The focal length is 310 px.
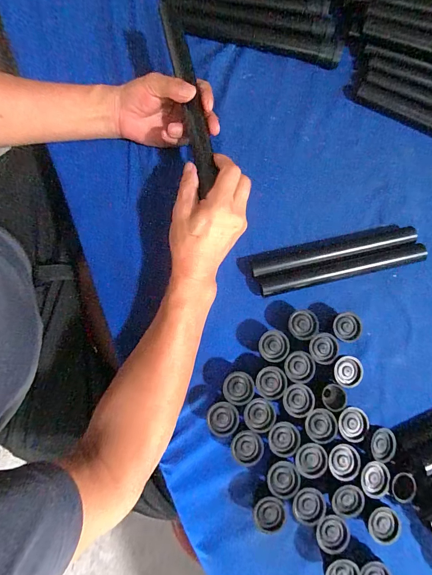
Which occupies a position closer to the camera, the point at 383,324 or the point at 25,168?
the point at 383,324

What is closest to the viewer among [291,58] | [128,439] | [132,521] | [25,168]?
[128,439]

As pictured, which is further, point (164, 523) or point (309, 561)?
point (164, 523)

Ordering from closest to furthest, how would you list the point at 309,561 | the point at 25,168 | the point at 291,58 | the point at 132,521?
the point at 309,561, the point at 291,58, the point at 25,168, the point at 132,521

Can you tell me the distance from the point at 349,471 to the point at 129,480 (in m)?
0.228

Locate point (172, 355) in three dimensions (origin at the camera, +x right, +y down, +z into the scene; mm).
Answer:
(-44, 69, 333)

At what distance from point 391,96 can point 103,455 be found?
1.896 feet

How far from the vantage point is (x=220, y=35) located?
0.442 metres

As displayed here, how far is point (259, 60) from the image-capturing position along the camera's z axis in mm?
442

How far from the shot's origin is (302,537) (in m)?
0.366

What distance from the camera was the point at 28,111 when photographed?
0.366 metres

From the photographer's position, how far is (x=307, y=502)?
0.344m

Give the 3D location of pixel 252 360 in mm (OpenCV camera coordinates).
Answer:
(47, 89, 390)

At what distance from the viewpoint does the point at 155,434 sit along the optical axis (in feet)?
1.054

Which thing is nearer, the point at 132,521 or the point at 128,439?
the point at 128,439

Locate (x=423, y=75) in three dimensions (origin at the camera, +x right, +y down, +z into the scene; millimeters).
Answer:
(302, -308, 416)

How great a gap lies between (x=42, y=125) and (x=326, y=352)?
1.422 feet

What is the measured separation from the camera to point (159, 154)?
1.386 feet

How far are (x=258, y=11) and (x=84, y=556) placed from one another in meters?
1.408

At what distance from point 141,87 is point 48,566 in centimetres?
44.8

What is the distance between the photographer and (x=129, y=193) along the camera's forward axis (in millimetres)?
448

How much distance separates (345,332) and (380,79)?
0.374m

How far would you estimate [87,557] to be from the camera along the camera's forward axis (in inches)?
39.77
